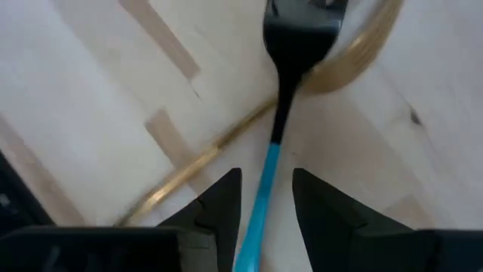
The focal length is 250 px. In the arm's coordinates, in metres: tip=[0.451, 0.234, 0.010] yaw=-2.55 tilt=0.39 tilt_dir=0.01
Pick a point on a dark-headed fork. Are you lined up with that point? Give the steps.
Dark-headed fork: at (266, 190)
Spot straight below the gripper: (269, 179)
Offset right in the image ≈ -0.001 m
Offset up in the image ≈ -0.004 m
Image right, in the arm's axes = (cos(yaw), sin(yaw)) = (cos(-2.55), sin(-2.55)) = (-0.830, -0.558)
Image up, in the arm's axes = (-sin(yaw), cos(yaw)) = (0.558, -0.830)
Move = offset right × image right + offset up × image up = -0.001 × (-0.830, -0.558) + (-0.004) × (0.558, -0.830) = (-0.001, 0.004) m
New position = tip + move = (0.451, 0.234) + (-0.001, 0.004) = (0.450, 0.238) m
Length of the move = √((-0.001)² + 0.004²) = 0.004 m
Lined up (within 0.02 m)? 0.004 < 0.02, so yes
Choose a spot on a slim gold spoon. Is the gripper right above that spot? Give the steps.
Slim gold spoon: at (189, 170)
Spot straight below the gripper: (269, 179)
Offset right in the image ≈ -0.041 m
Offset up in the image ≈ 0.000 m
Image right, in the arm's axes = (cos(yaw), sin(yaw)) = (cos(-2.55), sin(-2.55)) = (-0.830, -0.558)
Image up, in the arm's axes = (-sin(yaw), cos(yaw)) = (0.558, -0.830)
Move = offset right × image right + offset up × image up = -0.041 × (-0.830, -0.558) + 0.000 × (0.558, -0.830) = (0.034, 0.023) m
New position = tip + move = (0.451, 0.234) + (0.034, 0.023) = (0.485, 0.257) m
Length of the move = √(0.034² + 0.023²) = 0.041 m
Lined up (within 0.02 m)? 0.041 ≥ 0.02, so no
